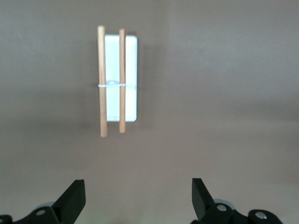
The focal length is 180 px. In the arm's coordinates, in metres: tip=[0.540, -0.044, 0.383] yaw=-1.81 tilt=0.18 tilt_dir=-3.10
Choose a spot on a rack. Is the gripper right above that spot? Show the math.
Rack: pixel (116, 78)
Going straight down, the gripper lands at: (140, 101)
Gap right in the image ≈ -0.066 m
Gap up in the image ≈ 0.068 m
Image right, in the arm's axes = (cos(yaw), sin(yaw)) = (cos(-1.81), sin(-1.81)) = (-0.237, -0.972)
Image up, in the arm's axes = (-sin(yaw), cos(yaw)) = (0.972, -0.237)
Move = gap right × image right + gap up × image up = -0.066 × (-0.237, -0.972) + 0.068 × (0.972, -0.237) = (0.082, 0.048) m
Target = tip + move = (0.540, -0.044) + (0.082, 0.048) = (0.622, 0.004) m
Distance to move = √(0.082² + 0.048²) = 0.095 m
Lined up (within 0.02 m)? 0.095 ≥ 0.02, so no
